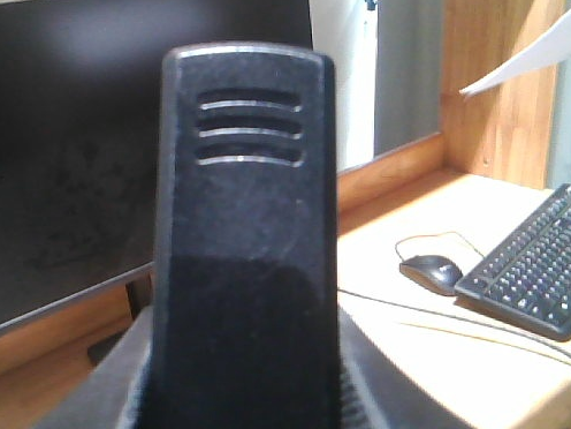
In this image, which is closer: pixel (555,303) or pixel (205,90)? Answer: pixel (205,90)
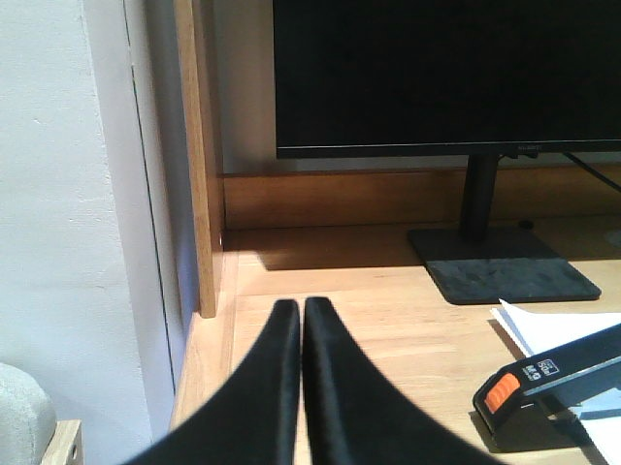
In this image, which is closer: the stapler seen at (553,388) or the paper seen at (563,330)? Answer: stapler
